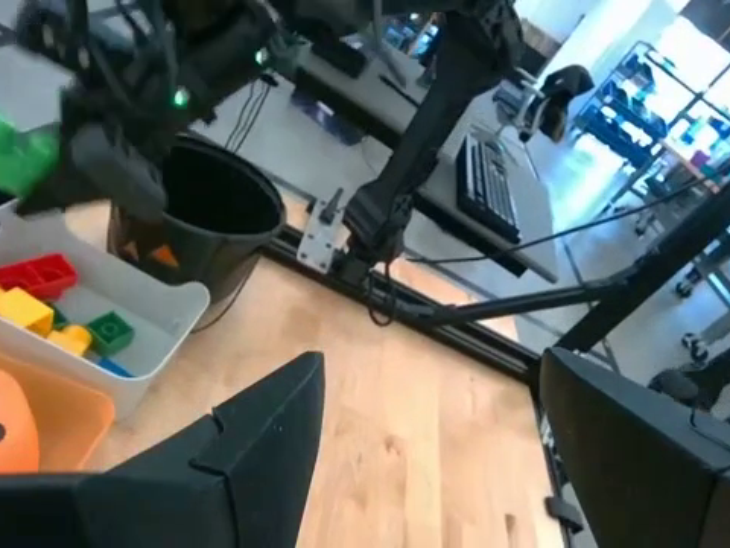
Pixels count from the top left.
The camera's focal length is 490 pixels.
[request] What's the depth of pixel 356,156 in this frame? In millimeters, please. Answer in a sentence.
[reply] I'd estimate 3230 millimeters.
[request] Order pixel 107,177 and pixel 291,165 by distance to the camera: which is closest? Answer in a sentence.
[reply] Pixel 107,177 is the nearer one.
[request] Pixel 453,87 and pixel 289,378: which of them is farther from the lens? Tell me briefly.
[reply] Pixel 453,87, I'd say.
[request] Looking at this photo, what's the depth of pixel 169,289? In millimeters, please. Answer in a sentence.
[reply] Pixel 169,289 sits about 506 millimeters away.
